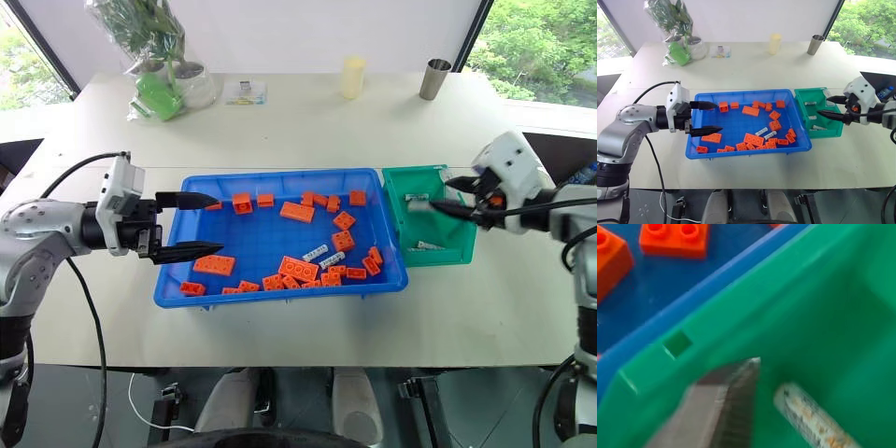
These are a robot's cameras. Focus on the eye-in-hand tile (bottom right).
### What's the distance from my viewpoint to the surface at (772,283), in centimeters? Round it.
13 cm

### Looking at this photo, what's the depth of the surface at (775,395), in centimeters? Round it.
19 cm

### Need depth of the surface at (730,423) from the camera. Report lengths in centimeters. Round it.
7 cm

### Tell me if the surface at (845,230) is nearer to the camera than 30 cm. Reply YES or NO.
YES

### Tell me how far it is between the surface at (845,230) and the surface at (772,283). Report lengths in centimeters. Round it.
3 cm

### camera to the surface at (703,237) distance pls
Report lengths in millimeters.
206 mm

